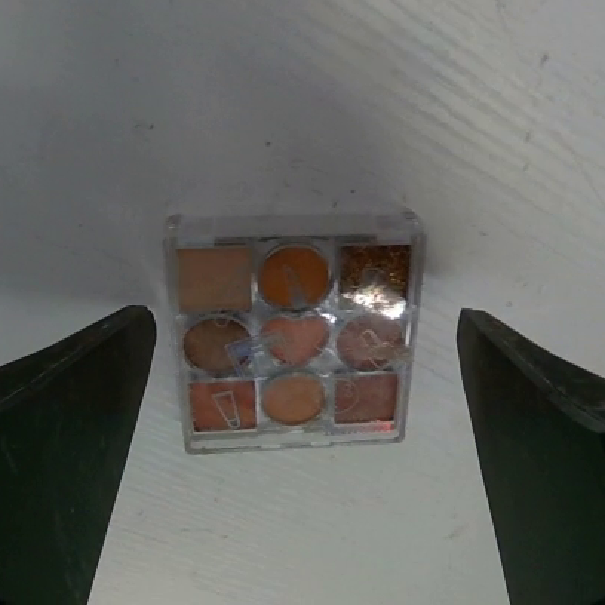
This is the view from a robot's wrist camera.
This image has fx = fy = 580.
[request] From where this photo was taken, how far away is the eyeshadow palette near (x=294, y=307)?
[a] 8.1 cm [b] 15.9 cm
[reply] b
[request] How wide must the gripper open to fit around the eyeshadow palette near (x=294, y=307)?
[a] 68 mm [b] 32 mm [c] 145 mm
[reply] a
